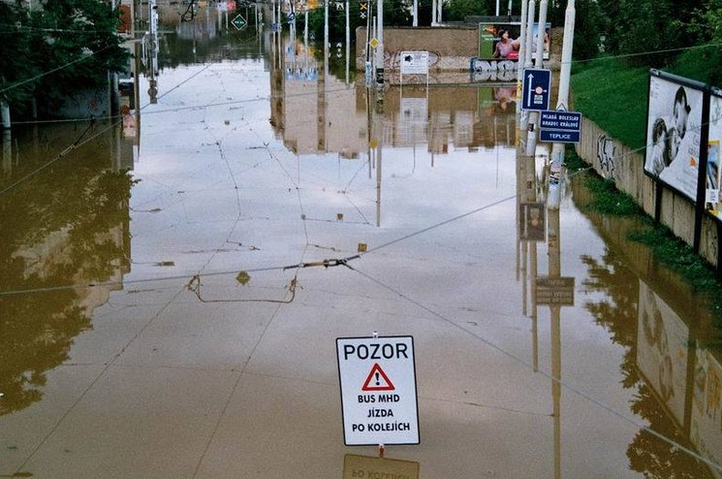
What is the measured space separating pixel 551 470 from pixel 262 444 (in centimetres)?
335

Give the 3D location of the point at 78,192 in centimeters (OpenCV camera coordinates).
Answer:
(-779, -129, 3064)

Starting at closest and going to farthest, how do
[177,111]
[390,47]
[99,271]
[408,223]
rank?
[99,271], [408,223], [177,111], [390,47]

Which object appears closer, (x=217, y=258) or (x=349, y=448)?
(x=349, y=448)

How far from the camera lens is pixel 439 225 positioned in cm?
2588

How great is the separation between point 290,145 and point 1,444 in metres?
28.0

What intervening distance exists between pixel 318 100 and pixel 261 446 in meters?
44.9

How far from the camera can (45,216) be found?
89.3ft

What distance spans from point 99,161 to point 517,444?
2613cm

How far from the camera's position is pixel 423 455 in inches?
494

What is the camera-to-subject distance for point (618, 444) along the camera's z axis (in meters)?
12.9

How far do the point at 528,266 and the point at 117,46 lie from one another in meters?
29.0

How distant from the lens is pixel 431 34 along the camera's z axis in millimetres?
73628

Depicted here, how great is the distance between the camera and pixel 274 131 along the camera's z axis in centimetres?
4449

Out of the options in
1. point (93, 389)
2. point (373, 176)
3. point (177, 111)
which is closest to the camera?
point (93, 389)

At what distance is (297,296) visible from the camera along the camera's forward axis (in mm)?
19641

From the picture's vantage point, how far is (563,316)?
60.3ft

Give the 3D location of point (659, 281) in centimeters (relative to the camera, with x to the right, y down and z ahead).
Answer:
(563, 79, 2073)

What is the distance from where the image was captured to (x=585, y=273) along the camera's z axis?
840 inches

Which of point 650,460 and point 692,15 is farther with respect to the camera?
point 692,15

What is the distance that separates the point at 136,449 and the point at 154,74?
6226cm

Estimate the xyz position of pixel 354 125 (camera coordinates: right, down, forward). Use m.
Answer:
(-0.28, -4.77, 46.41)

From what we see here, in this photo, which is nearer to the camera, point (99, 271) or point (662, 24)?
point (99, 271)
